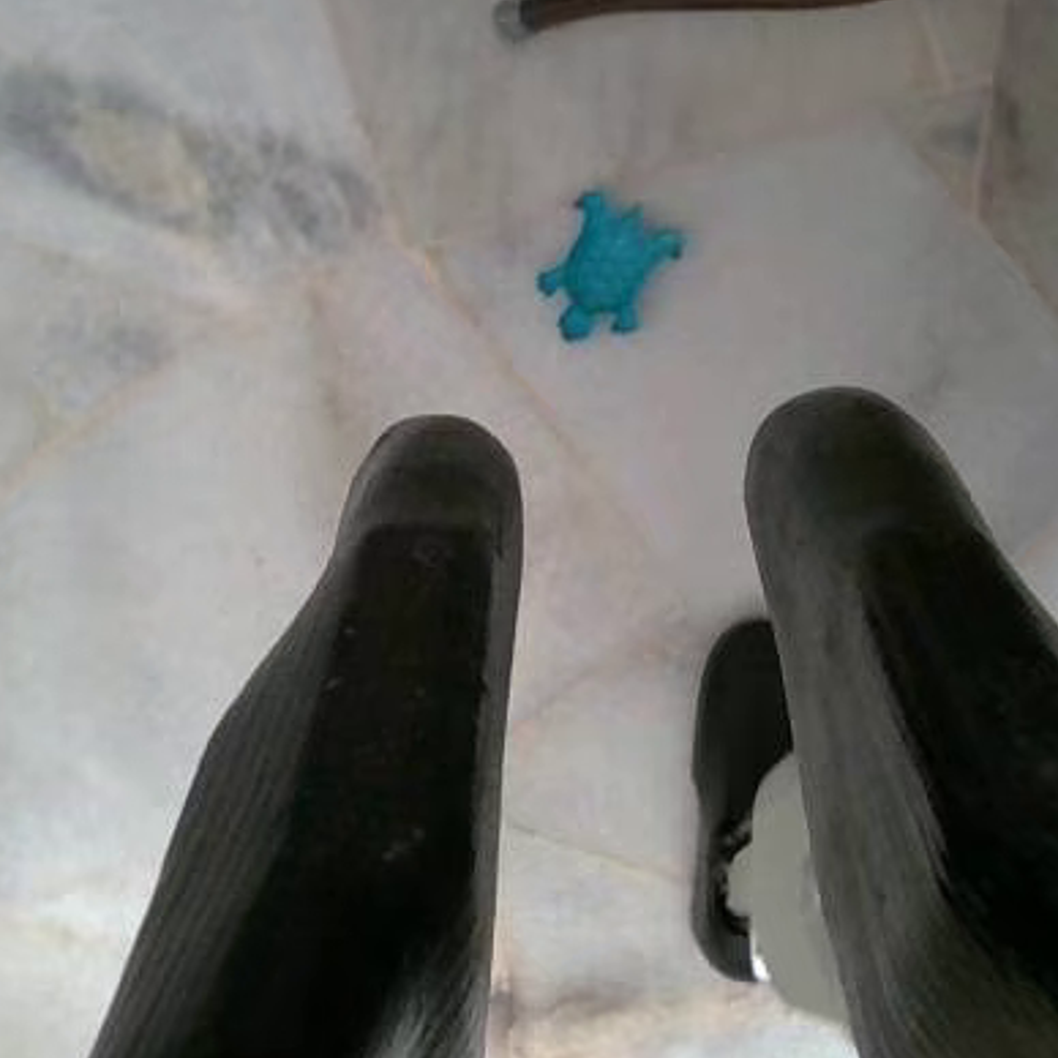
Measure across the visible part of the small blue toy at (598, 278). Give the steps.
Physical size ≈ 9.0 cm
Endpoints: (565, 335), (640, 209)
Size in the image = √((640 - 565)² + (335 - 209)²) = 147 px
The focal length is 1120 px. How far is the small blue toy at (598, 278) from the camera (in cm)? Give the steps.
Depth = focal length · physical size / size in the image = 1120 · 9.0 / 147 = 68.6 cm
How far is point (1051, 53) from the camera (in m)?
0.712
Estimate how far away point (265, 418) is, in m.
0.689
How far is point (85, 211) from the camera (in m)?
0.711
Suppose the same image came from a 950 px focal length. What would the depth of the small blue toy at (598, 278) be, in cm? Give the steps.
Depth = focal length · physical size / size in the image = 950 · 9.0 / 147 = 58.2 cm
